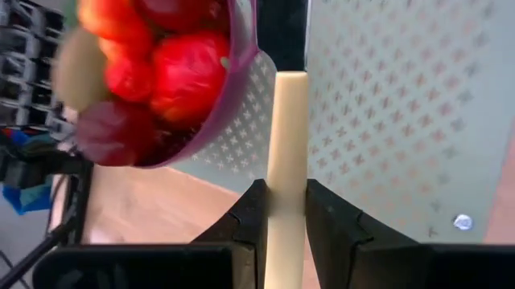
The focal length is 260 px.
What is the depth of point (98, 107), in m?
0.163
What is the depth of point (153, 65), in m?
0.163
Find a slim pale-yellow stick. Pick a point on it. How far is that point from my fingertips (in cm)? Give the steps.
Where the fingertips would meet: pixel (284, 190), depth ≈ 10.9 cm
Slim pale-yellow stick: pixel (286, 160), depth ≈ 10.1 cm
Ahead = object depth − fingertip depth = 10.1 − 10.9 = -0.8 cm
Right of the fingertips ≈ 0.0 cm
Down from the fingertips ≈ -1.3 cm
Total distance = √(ahead² + right² + down²) = √((-0.8)² + 0.0² + (-1.3)²) = 1.5 cm
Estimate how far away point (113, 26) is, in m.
0.150
